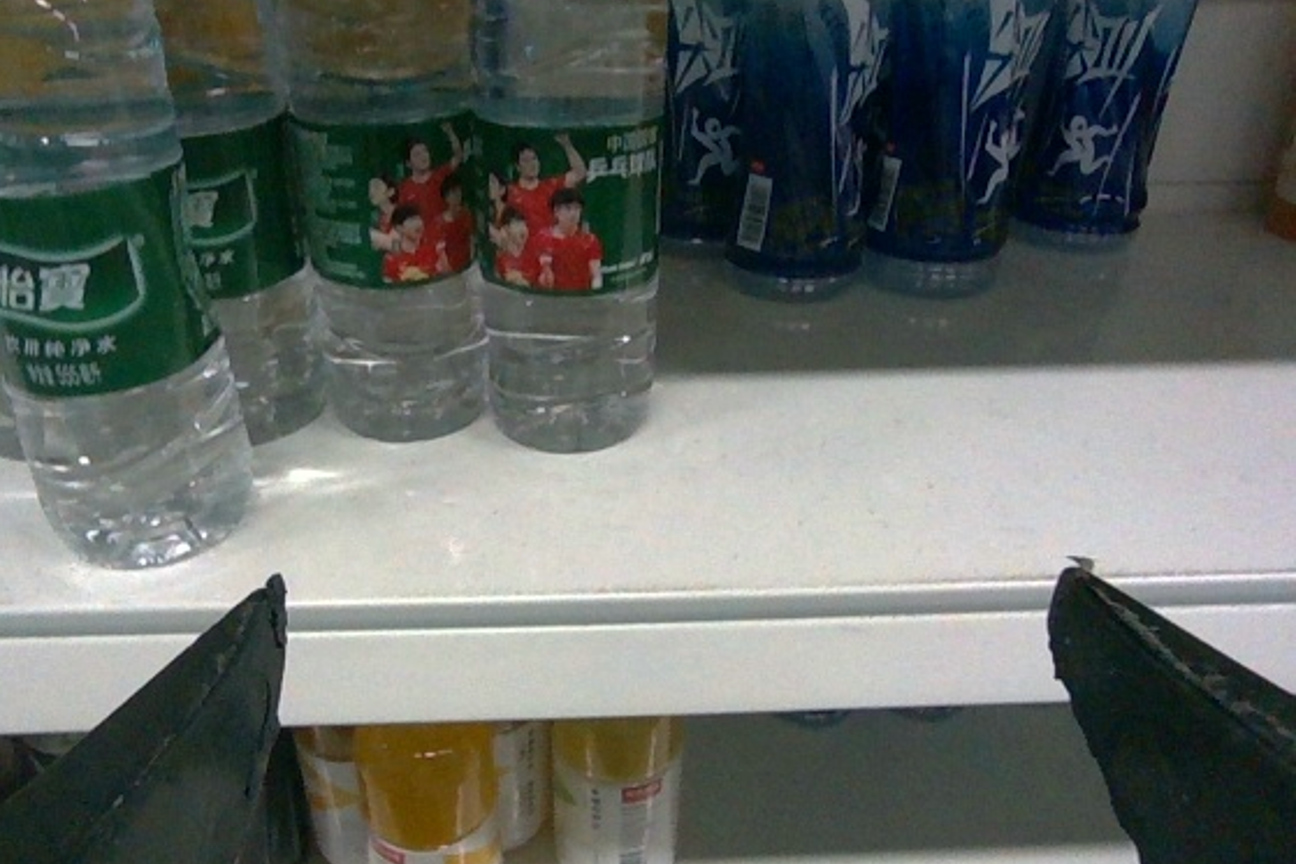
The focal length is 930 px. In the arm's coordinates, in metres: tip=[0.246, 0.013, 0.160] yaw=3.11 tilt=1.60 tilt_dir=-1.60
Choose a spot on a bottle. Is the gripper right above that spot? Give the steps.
Bottle: at (26, 24)
Where the gripper would land: below the image
Offset right in the image ≈ -0.139 m
Offset up in the image ≈ 0.148 m
Image right, in the arm's axes = (cos(yaw), sin(yaw)) = (cos(3.11), sin(3.11)) = (-1.000, 0.032)
Image up, in the arm's axes = (-sin(yaw), cos(yaw)) = (-0.032, -1.000)
Move = offset right × image right + offset up × image up = -0.139 × (-1.000, 0.032) + 0.148 × (-0.032, -1.000) = (0.134, -0.152) m
Target = tip + move = (0.246, 0.013) + (0.134, -0.152) = (0.380, -0.139) m
Distance to move = √(0.134² + (-0.152)²) = 0.203 m
Lined up (within 0.02 m)? 0.203 ≥ 0.02, so no
